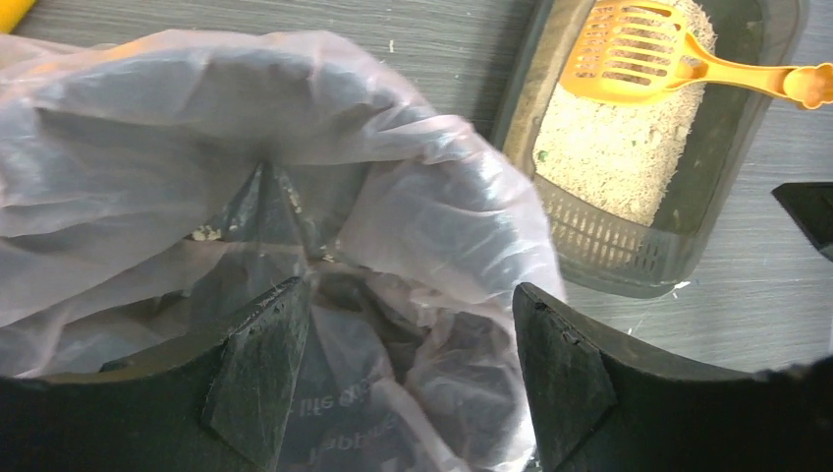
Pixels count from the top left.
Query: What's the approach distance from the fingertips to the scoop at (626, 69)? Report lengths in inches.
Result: 11.9 inches
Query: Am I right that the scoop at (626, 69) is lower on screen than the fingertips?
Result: No
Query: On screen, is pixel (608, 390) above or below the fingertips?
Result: Below
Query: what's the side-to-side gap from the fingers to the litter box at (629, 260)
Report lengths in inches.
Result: 8.3 inches to the right
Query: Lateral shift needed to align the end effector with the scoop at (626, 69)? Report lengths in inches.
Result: 8.1 inches to the right
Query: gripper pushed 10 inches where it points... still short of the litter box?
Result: No
